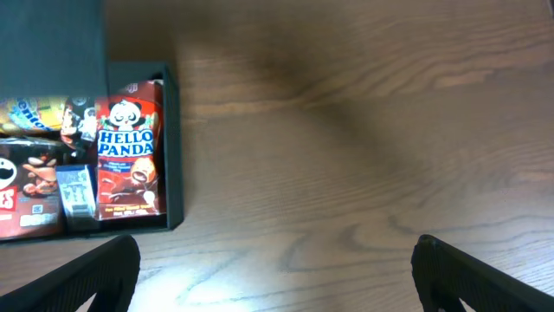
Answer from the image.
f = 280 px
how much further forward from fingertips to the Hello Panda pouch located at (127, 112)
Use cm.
22.2cm
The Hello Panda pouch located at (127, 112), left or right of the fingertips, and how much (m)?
0.160m to the left
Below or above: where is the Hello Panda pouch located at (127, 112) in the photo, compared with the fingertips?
above
